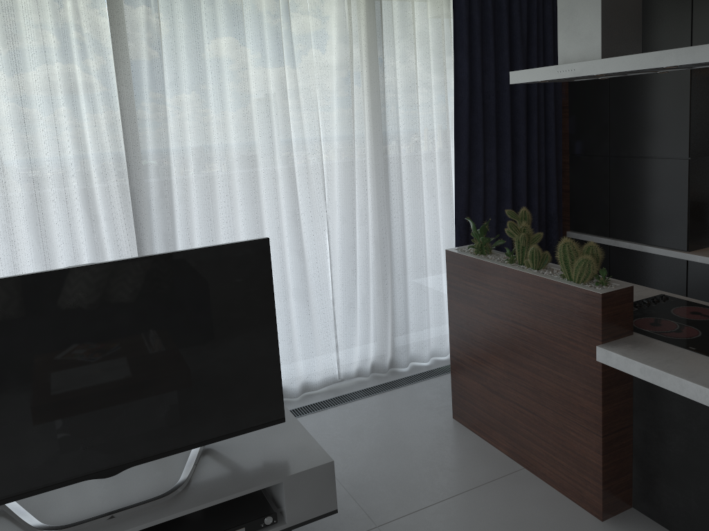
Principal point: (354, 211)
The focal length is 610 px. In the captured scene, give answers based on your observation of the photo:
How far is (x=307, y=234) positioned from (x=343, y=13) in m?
1.33

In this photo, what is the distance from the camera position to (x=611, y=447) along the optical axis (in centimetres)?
246

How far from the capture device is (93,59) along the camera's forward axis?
310 cm

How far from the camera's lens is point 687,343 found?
231 centimetres

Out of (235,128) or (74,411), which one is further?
(235,128)

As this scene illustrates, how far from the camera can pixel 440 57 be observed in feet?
12.9

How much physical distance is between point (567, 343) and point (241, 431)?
1.35m

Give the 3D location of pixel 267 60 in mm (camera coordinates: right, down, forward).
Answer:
(-494, -856, 3475)

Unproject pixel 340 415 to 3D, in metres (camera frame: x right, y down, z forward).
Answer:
(-0.08, 1.18, 3.52)

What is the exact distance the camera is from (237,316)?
2151 mm

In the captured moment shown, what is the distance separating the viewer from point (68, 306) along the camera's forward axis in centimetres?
190

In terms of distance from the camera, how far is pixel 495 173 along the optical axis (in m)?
4.17

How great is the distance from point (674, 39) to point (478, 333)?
2100mm

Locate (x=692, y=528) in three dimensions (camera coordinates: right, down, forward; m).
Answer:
(1.28, 1.21, 2.32)

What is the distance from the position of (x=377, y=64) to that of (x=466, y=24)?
0.67 meters

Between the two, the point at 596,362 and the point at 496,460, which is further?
the point at 496,460

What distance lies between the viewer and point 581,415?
251 cm

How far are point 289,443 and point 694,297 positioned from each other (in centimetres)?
269

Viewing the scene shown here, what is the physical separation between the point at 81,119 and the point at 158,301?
4.85ft

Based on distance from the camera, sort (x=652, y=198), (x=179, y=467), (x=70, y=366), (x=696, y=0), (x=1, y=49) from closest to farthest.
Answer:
(x=70, y=366), (x=179, y=467), (x=1, y=49), (x=696, y=0), (x=652, y=198)

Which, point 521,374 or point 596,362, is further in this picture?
point 521,374

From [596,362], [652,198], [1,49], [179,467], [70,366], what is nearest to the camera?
[70,366]

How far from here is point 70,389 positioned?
1930 mm
